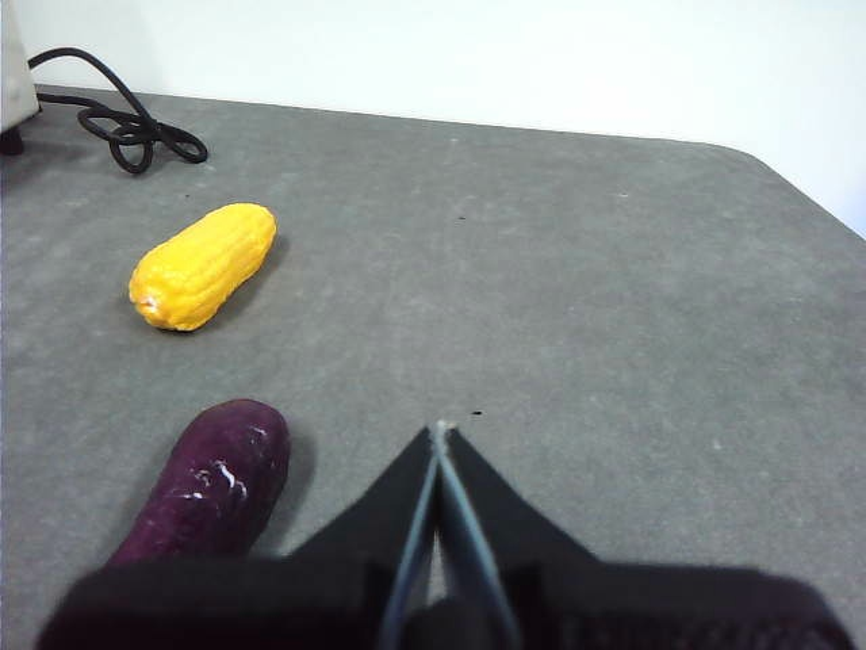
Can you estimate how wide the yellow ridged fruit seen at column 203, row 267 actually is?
Probably around 4.4 cm.
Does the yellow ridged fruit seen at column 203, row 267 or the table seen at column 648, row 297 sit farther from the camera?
Farther: the table
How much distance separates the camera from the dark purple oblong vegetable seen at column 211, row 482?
The dark purple oblong vegetable seen at column 211, row 482 sits about 21.0 cm away.
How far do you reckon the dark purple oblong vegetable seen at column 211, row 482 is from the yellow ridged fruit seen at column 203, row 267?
Looks like 16.3 cm.
